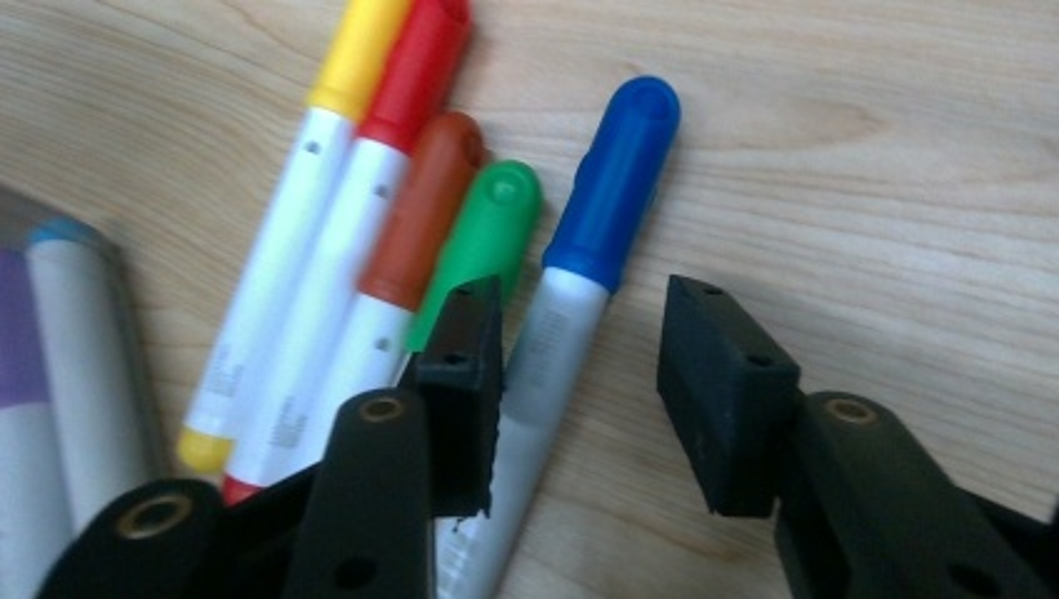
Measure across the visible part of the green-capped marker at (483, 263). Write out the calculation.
True size ≈ 1.7 cm
Opposite edges: (443, 247), (517, 276)
Apparent size = sqrt((517 - 443)^2 + (276 - 247)^2) = 79 px
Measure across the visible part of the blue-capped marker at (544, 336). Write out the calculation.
True size ≈ 1.4 cm
Opposite edges: (522, 328), (585, 353)
Apparent size = sqrt((585 - 522)^2 + (353 - 328)^2) = 68 px
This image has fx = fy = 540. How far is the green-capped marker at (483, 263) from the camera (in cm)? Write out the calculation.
Depth = focal length * true size / apparent size = 540 * 1.7 / 79 = 11.6 cm
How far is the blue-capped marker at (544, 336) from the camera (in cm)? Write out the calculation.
Depth = focal length * true size / apparent size = 540 * 1.4 / 68 = 11.1 cm
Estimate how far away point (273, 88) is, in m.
0.158
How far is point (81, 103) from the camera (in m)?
0.176
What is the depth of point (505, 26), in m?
0.143
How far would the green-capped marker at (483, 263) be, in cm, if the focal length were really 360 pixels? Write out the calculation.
Depth = focal length * true size / apparent size = 360 * 1.7 / 79 = 7.7 cm
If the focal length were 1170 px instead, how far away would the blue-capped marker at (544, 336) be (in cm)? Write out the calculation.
Depth = focal length * true size / apparent size = 1170 * 1.4 / 68 = 24.1 cm
